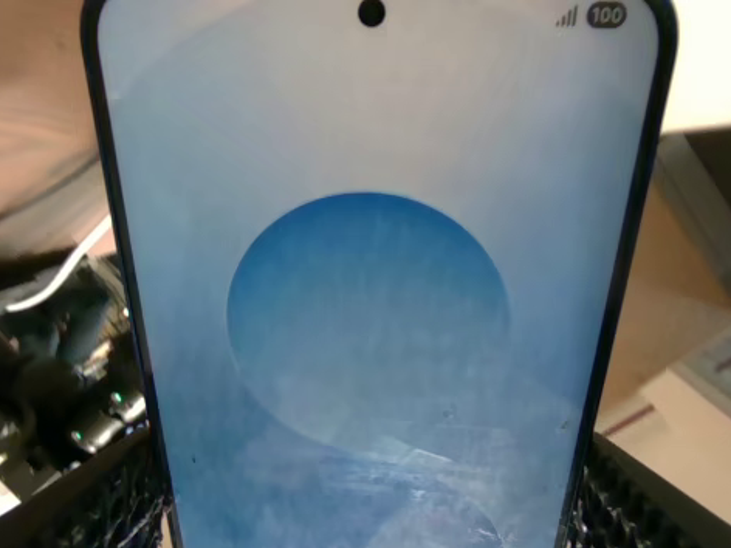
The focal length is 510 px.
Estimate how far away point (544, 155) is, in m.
0.070
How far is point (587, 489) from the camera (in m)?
0.084
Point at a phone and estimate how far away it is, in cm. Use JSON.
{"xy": [377, 155], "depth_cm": 7.1}
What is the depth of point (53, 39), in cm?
27.2
